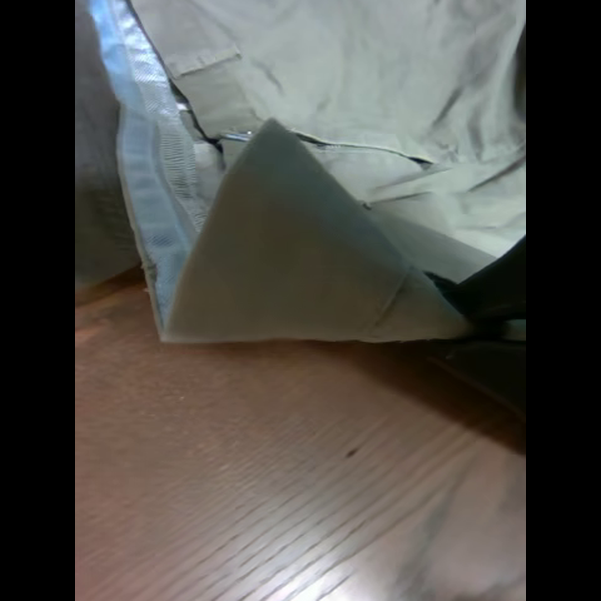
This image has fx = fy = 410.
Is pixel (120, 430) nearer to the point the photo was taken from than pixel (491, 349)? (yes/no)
No

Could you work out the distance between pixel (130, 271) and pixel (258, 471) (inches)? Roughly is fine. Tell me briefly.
Looks like 5 inches.

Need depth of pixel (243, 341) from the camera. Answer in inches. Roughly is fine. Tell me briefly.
Somewhere near 9 inches.

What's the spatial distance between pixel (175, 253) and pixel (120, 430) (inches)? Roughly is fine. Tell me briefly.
Best guess: 4 inches.

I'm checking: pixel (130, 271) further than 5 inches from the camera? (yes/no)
Yes

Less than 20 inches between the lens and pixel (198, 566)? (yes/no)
Yes

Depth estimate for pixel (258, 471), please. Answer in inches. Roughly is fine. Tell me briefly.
Roughly 8 inches.

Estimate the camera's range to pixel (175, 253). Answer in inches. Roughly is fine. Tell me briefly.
9 inches.

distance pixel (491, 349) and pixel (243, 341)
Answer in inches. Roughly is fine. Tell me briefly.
roughly 7 inches

